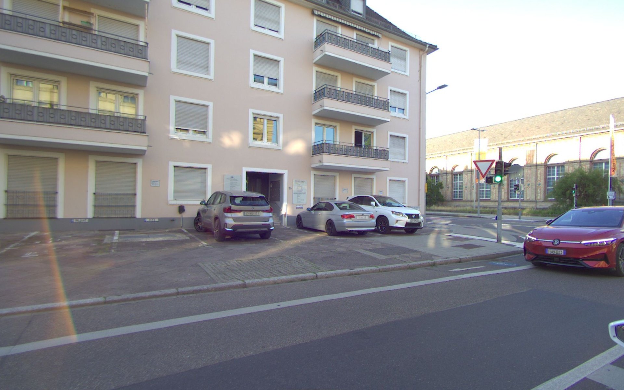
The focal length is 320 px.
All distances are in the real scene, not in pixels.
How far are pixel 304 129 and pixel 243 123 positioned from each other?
10.5 ft

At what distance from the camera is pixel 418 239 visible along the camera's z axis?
12.0 m

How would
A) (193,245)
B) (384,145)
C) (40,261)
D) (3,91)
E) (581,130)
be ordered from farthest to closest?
(581,130)
(384,145)
(3,91)
(193,245)
(40,261)

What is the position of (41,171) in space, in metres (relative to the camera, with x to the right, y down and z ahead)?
(-9.67, -0.88, 11.34)

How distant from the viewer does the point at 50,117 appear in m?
10.5

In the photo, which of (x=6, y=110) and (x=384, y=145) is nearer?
(x=6, y=110)

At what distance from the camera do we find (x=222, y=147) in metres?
14.5

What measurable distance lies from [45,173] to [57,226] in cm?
186

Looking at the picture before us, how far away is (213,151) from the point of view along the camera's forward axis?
46.9ft

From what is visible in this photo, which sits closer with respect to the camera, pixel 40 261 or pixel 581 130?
pixel 40 261

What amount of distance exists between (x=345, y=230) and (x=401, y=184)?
800 centimetres

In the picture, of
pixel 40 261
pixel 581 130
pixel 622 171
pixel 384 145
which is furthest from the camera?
pixel 581 130

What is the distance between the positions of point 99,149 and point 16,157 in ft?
7.86

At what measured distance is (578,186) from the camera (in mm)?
35623

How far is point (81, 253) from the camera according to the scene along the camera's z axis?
305 inches

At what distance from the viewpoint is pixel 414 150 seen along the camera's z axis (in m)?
20.9

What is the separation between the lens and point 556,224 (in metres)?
8.19

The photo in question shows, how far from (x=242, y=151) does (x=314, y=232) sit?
523cm

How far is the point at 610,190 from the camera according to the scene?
3144 centimetres

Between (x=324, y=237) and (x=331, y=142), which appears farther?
(x=331, y=142)

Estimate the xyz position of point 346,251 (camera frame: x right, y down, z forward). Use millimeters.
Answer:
(902, 1481, 9056)

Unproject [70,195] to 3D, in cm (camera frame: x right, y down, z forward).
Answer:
(-890, -8, 1169)

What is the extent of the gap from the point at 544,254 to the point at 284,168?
1124 cm
